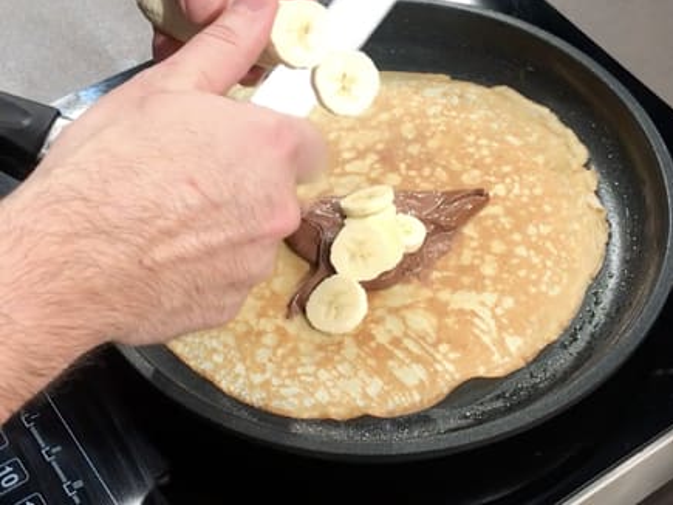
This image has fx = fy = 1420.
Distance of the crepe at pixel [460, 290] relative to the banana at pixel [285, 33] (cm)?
15.9 centimetres
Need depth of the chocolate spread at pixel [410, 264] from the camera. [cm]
69.5 centimetres
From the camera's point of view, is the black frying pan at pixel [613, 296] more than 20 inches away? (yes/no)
yes
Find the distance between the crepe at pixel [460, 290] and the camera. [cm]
69.5 centimetres
